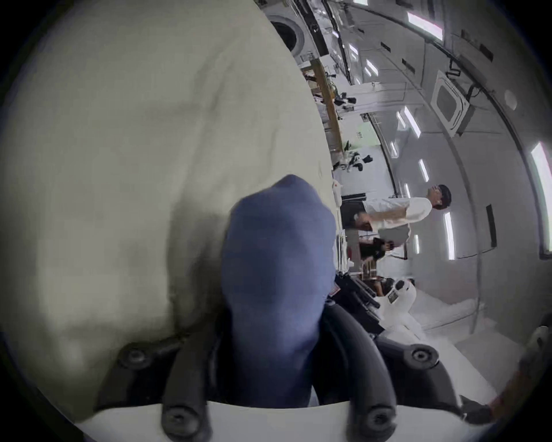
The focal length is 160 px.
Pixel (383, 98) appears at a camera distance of 440 centimeters.
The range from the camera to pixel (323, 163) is 51 centimeters.
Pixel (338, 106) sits 339 centimeters from the camera.
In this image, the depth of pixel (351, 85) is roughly 463 centimeters.
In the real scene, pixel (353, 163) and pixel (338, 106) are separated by 158 centimeters, point to point.
